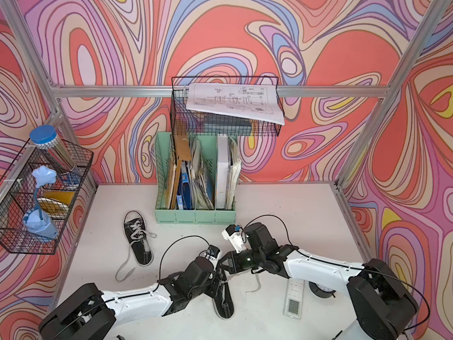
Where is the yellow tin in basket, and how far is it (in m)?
(52, 202), 0.714 m
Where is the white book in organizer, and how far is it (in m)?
(222, 155), 0.946 m
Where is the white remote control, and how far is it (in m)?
(293, 302), 0.861 m
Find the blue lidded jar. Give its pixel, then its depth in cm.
(45, 138), 70.2 cm
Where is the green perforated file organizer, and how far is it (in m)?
(206, 144), 1.080 m
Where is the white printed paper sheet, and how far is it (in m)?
(261, 102), 0.851 m
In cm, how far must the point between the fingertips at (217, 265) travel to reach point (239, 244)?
11.4
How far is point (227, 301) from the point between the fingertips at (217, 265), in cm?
11.9
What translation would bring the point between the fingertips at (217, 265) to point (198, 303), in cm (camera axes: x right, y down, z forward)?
-6.3, 13.1, 1.5
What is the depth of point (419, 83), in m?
0.81
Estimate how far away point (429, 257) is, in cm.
76.8
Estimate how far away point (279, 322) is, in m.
0.84
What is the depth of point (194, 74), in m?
0.90
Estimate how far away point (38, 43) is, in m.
0.80
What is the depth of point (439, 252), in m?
0.73
